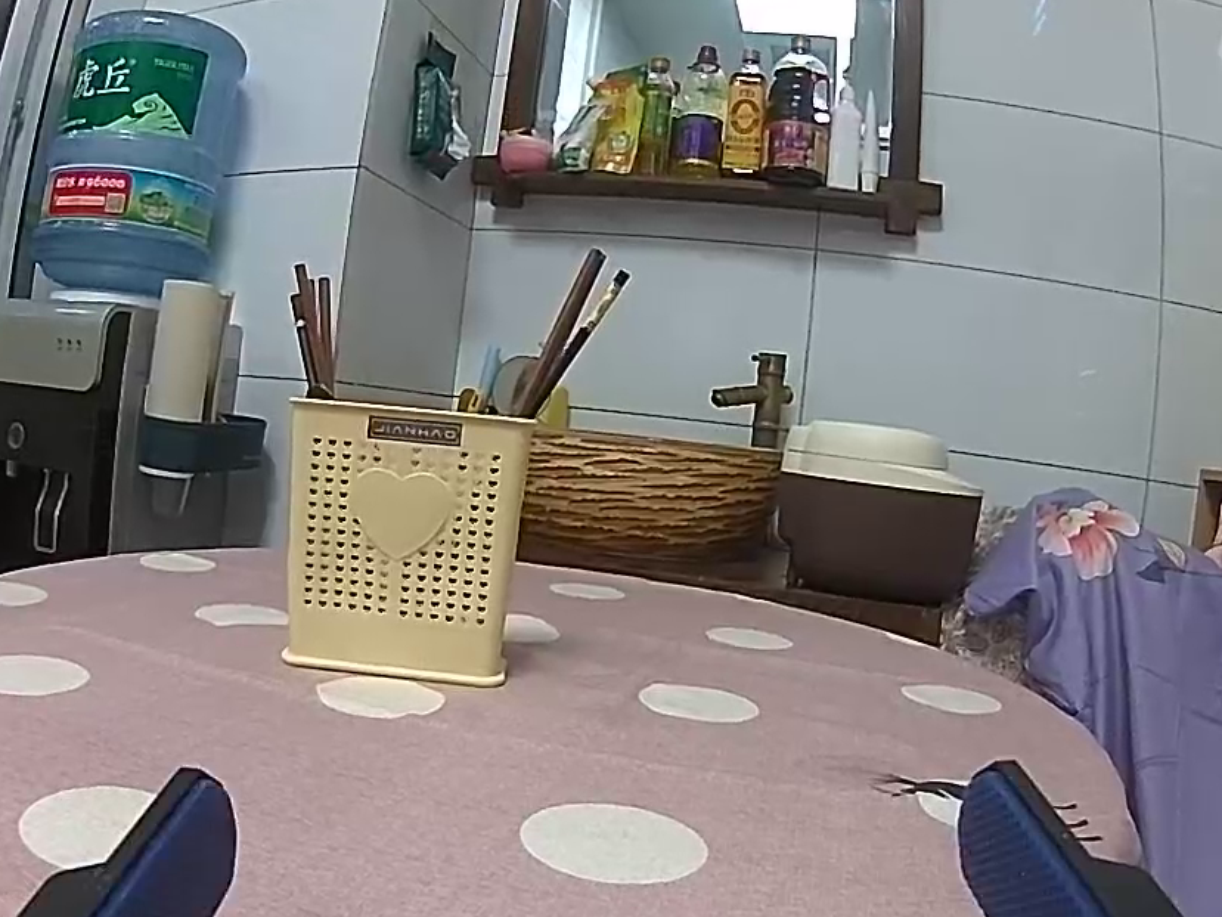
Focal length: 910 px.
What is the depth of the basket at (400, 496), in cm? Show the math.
True span ≈ 13.1 cm
Edges: (290, 530), (515, 554)
Apparent span = √((515 − 290)² + (554 − 530)²) = 226 px
Depth = focal length × true span / apparent span = 910 × 13.1 / 226 = 52.7 cm
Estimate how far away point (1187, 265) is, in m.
1.239
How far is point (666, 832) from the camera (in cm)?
34.5
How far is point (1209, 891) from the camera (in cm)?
71.8
